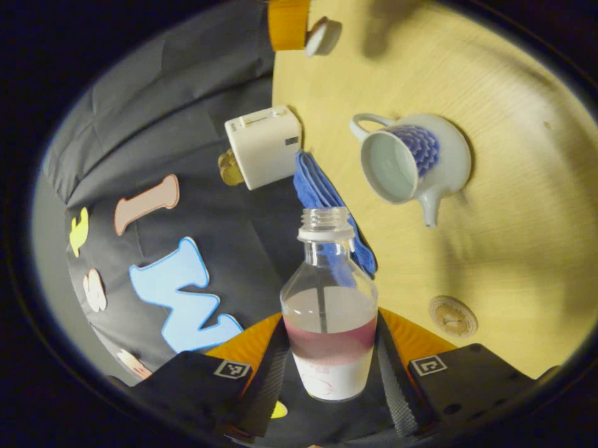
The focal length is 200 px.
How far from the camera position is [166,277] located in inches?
19.57

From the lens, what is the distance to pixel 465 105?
94 mm

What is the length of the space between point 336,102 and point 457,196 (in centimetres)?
24.6

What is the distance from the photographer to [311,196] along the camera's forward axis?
48.0 centimetres

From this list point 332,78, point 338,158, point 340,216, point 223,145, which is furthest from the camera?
point 223,145

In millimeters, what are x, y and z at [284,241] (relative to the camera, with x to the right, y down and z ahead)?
(-42, 55, 565)

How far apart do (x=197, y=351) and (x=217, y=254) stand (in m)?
0.37

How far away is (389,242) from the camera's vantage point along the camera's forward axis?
32.8cm

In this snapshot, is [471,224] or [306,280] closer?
[306,280]

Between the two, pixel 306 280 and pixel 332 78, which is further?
pixel 332 78

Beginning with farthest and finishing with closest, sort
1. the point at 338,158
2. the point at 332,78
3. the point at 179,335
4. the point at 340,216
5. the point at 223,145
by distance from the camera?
the point at 223,145, the point at 179,335, the point at 338,158, the point at 332,78, the point at 340,216

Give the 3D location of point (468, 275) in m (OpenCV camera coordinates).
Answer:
(0.209, 0.073, 0.174)

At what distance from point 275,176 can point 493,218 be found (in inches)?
20.74

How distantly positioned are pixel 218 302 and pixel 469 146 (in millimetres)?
631

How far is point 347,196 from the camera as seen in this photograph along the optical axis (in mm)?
398

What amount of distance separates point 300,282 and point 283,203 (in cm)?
50.0

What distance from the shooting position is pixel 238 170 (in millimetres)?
504

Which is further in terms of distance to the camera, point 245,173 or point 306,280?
point 245,173

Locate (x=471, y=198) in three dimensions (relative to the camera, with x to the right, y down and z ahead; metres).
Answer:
(0.167, -0.031, 0.139)

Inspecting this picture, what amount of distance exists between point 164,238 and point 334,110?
61.3 cm

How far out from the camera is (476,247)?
15.2 cm

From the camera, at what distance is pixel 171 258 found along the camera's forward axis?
516 mm

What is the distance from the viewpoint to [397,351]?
74 millimetres
